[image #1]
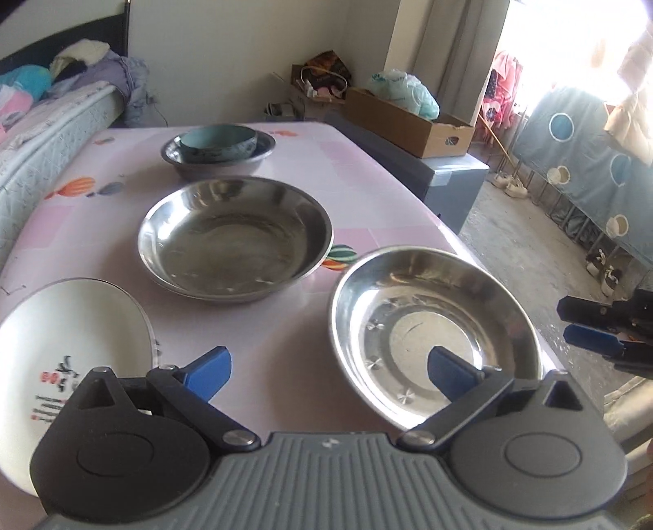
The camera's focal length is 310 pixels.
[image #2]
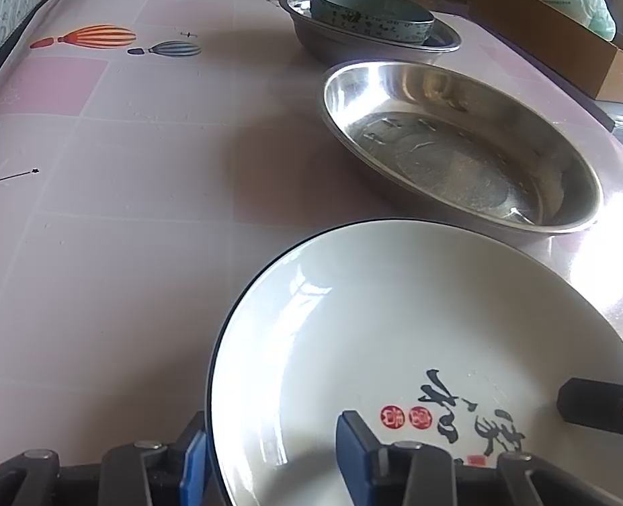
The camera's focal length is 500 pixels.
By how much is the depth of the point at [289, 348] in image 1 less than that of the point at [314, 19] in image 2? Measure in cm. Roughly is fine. 14 cm
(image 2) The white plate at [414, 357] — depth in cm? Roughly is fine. ~20 cm
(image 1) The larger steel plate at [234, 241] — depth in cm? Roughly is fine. ~31 cm
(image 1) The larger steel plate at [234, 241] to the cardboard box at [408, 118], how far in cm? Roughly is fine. ~73 cm
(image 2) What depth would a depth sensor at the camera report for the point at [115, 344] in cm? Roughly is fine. ~19 cm
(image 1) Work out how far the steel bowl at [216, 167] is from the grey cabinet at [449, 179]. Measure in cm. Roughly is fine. ~73 cm
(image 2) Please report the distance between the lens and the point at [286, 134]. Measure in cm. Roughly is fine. ~33 cm
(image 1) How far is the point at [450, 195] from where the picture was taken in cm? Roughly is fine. ~91 cm
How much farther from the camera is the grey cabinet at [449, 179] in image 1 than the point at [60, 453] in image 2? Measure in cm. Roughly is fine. 69 cm
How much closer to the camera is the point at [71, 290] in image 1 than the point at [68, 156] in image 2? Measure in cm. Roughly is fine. 7 cm
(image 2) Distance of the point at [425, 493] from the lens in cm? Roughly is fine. ~8 cm
